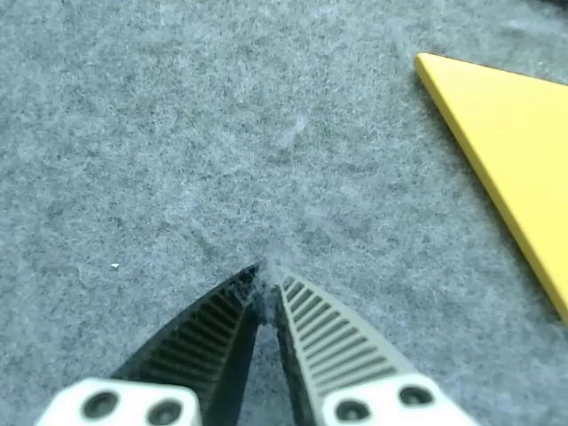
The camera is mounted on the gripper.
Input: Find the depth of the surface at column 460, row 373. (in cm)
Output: Roughly 12.3 centimeters
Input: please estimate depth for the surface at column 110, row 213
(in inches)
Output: Roughly 6.0 inches
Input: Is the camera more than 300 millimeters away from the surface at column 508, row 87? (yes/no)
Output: No
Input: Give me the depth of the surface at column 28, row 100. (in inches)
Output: Roughly 6.5 inches
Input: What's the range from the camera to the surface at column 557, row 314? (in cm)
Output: Roughly 12.1 centimeters
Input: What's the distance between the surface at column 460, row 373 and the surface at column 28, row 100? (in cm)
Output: Roughly 18.9 centimeters
